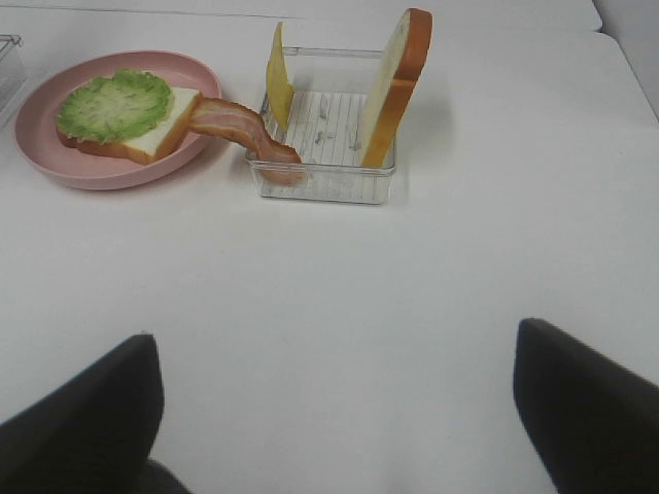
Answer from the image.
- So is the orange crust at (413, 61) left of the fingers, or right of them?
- Right
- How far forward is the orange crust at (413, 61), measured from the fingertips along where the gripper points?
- ~0.322 meters
